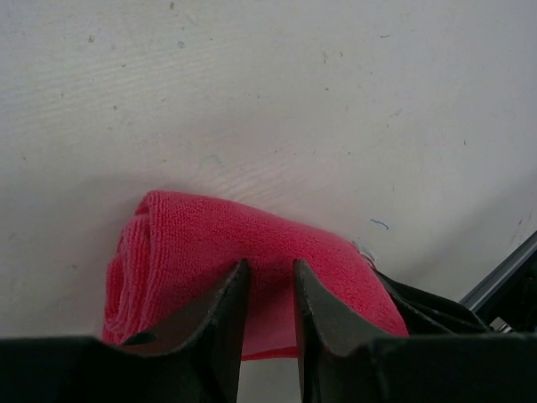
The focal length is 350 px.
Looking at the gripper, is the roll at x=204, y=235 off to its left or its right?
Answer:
left
